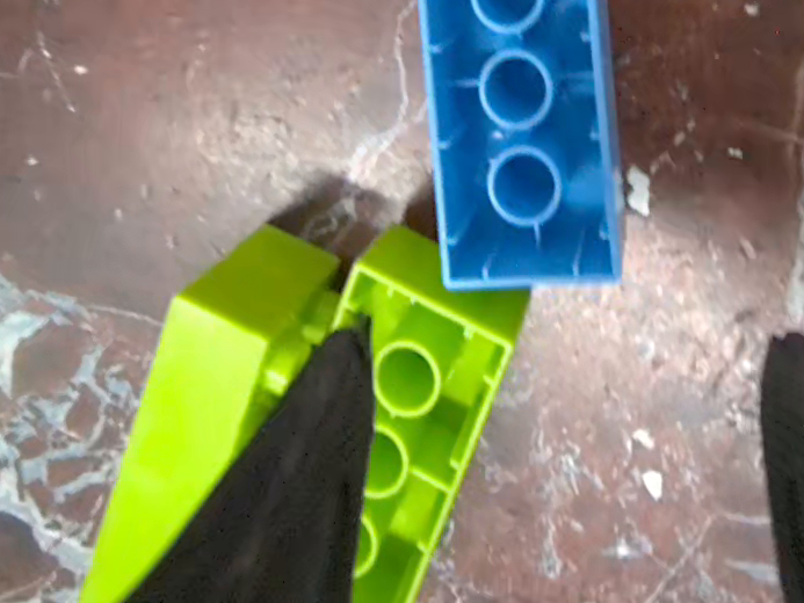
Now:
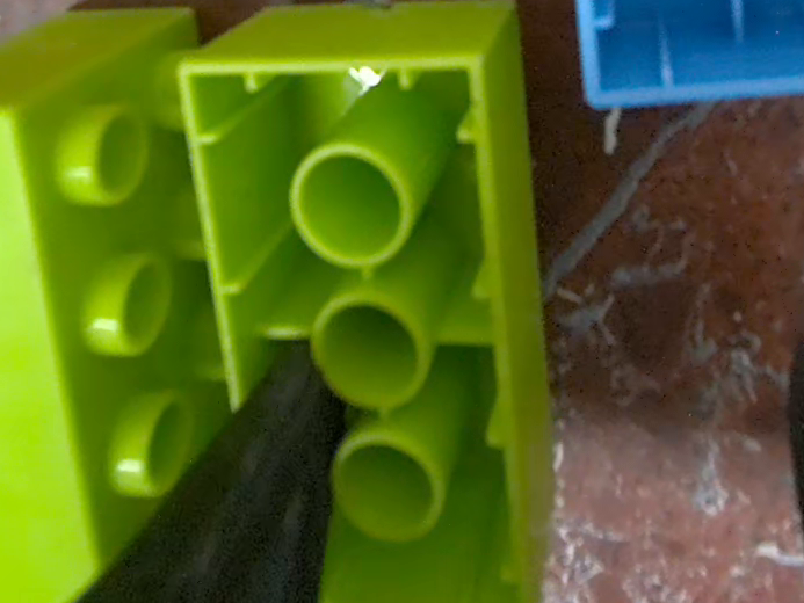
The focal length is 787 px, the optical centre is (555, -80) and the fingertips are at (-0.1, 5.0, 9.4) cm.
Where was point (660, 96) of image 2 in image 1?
[483, 284]
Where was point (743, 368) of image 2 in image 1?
[569, 468]
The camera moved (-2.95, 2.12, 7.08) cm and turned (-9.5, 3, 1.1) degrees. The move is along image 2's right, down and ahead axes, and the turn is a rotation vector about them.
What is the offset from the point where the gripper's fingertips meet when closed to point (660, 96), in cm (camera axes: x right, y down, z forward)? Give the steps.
Same point in image 1: (483, 284)
Lens distortion: small
With the camera's turn undone = (483, 284) rotated by (9.5, -3, -1.1) degrees = (452, 139)
Parallax in x = 452 − 660 = -208 px
Pixels from centre = 452 − 555 = -103 px
Depth = (focal length × move right − pixels from centre × move ahead) ÷ parallax = (787 × (-2.95) − (-103) × 7.08) ÷ (-208) = (-2321.65 − (-729.24)) ÷ (-208) = -1592.41 ÷ (-208) = 7.7 cm
Right of the camera = (x − centre x) × depth ÷ focal length = (660 − 555) × 7.7 ÷ 787 = 1.0 cm
Down from the camera = (y − centre y) × depth ÷ focal length = (96 − (-80)) × 7.7 ÷ 787 = 1.7 cm
From the fingertips = (right, down, depth) − fingertips = (1.0, 1.7, 7.7) − (-0.1, 5.0, 9.4) = (1.1, -3.3, -1.7) cm
Between the fingers? no
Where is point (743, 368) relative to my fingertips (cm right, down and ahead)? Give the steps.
Same point in image 1: (569, 468)
Lens distortion: small
With the camera's turn undone = (569, 468) rotated by (9.5, -3, -1.1) degrees = (537, 293)
Parallax in x = 537 − 743 = -206 px
Pixels from centre = 537 − 555 = -18 px
Depth = (focal length × move right − pixels from centre × move ahead) ÷ parallax = (787 × (-2.95) − (-18) × 7.08) ÷ (-206) = (-2321.65 − (-127.44)) ÷ (-206) = -2194.21 ÷ (-206) = 10.7 cm
Right of the camera ≈ 2.5 cm
Down from the camera ≈ 5.8 cm
From the fingertips = (right, down, depth) − fingertips = (2.5, 5.8, 10.7) − (-0.1, 5.0, 9.4) = (2.6, 0.8, 1.3) cm
Between the fingers? maybe
